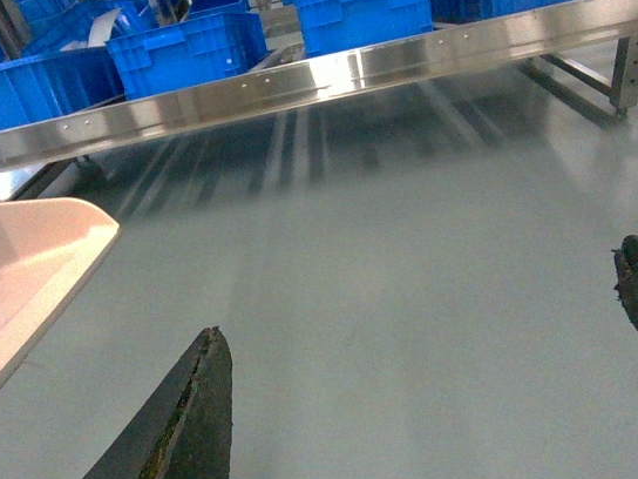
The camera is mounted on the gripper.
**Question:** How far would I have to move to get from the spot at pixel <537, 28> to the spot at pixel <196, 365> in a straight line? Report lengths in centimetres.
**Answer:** 130.4 cm

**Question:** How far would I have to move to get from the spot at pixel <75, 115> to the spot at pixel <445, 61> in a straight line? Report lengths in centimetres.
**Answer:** 93.6 cm

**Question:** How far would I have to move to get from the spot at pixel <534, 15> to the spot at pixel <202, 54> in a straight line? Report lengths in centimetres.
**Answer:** 82.2 cm

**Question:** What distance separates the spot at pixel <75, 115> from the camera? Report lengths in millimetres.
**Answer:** 1166 mm

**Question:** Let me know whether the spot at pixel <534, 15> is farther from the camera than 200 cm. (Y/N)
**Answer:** N

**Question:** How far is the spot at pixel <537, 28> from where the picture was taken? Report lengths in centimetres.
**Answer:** 113.8 cm

